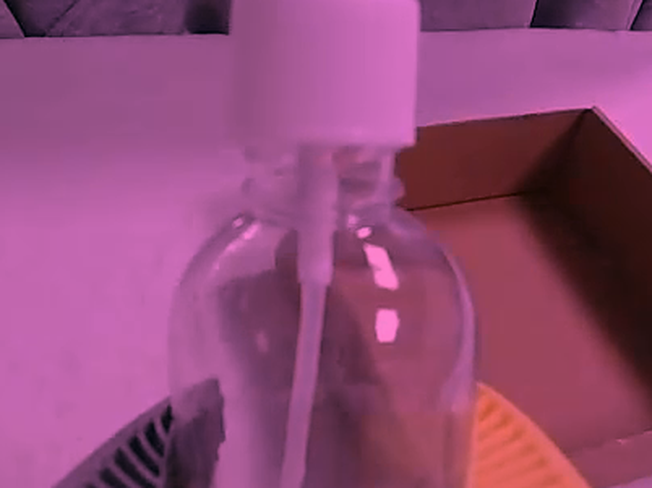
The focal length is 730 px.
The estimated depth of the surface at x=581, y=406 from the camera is 29cm.
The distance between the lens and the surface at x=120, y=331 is 29cm.
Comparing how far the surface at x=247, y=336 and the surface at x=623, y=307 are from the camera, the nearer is the surface at x=247, y=336.
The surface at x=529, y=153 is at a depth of 35cm.
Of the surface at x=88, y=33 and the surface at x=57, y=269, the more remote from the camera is the surface at x=88, y=33.
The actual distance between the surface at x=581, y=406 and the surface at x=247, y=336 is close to 21cm.
